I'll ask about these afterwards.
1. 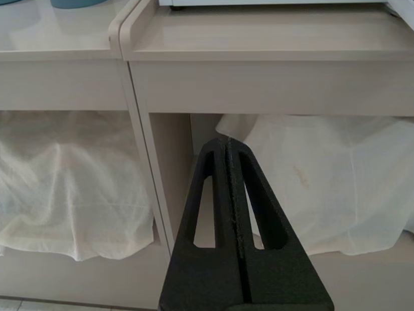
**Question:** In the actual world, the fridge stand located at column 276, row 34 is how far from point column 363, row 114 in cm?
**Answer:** about 17.7 cm

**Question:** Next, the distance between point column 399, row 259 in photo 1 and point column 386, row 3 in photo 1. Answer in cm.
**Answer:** about 55.1 cm

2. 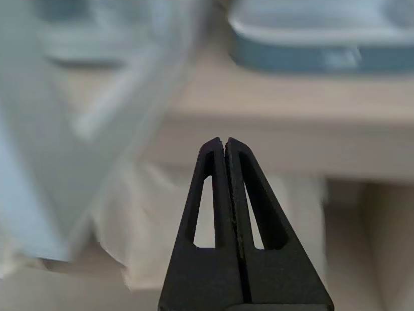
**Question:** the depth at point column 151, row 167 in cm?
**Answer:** about 67.7 cm

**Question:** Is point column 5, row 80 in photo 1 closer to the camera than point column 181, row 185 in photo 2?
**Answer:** yes

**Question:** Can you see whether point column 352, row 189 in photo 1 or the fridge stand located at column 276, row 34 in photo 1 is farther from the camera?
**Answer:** point column 352, row 189 in photo 1

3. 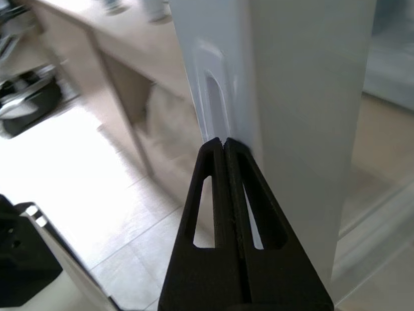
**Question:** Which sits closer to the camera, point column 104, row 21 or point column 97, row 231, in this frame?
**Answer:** point column 104, row 21

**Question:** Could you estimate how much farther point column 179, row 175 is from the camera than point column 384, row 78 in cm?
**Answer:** about 68.2 cm

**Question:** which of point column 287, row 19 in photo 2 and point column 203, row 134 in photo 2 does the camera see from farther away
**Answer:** point column 287, row 19 in photo 2

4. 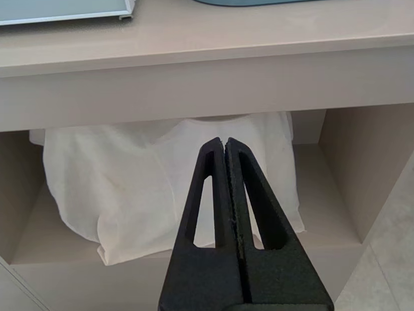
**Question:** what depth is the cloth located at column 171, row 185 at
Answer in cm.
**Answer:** about 67.8 cm

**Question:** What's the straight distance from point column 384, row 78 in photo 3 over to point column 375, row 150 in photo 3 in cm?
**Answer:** about 13.1 cm

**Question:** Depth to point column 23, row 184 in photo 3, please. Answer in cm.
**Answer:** about 205.3 cm

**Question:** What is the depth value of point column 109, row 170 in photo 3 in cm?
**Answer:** about 191.8 cm

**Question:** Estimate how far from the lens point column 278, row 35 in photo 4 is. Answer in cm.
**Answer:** about 39.9 cm

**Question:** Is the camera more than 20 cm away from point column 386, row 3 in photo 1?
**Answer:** yes

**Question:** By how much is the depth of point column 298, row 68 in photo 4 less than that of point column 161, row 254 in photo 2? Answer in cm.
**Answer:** 35.9 cm

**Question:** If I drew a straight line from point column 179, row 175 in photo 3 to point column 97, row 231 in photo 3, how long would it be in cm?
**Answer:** about 71.3 cm

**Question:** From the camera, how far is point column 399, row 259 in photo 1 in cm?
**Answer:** about 74.4 cm

